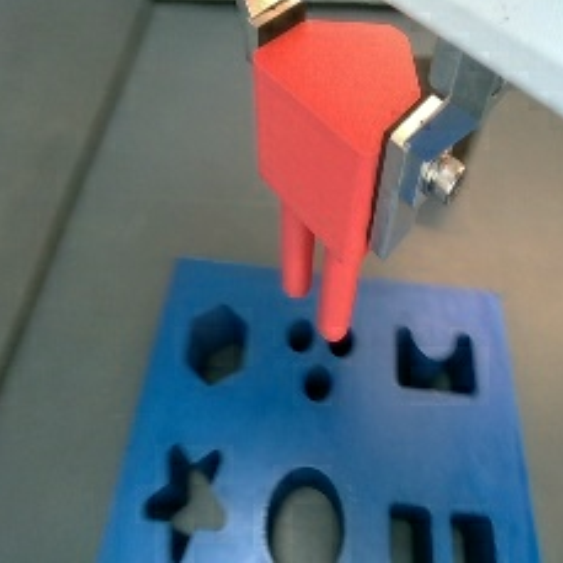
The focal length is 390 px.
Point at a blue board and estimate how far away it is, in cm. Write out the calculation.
Position in the image: (411, 416)
Edges: (138, 411), (515, 411)
Size in the image = 515 - 138 = 377 px
True size ≈ 22.7 cm
Distance = focal length · true size / size in the image = 390 · 22.7 / 377 = 23.5 cm
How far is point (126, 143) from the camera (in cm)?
39.8
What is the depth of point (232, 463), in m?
0.218
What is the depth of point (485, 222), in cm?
35.2
